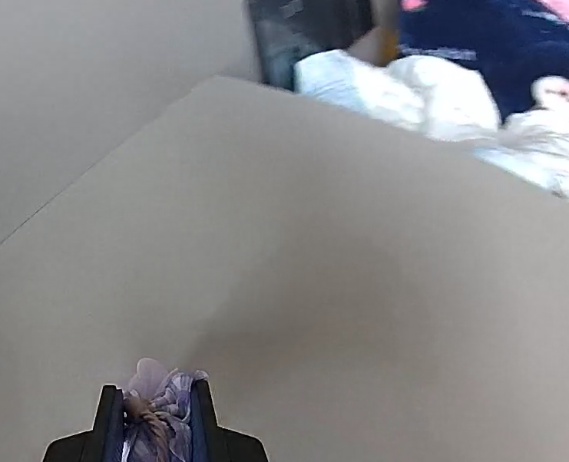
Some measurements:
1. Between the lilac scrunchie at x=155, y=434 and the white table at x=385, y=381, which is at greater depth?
The white table.
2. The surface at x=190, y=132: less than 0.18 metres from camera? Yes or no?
No.
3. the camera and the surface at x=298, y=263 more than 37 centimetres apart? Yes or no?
No.
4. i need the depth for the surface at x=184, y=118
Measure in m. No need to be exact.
0.27 metres.
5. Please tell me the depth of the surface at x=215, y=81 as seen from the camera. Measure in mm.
297 millimetres.
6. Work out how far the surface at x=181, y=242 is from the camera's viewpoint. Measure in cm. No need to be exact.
20 centimetres.
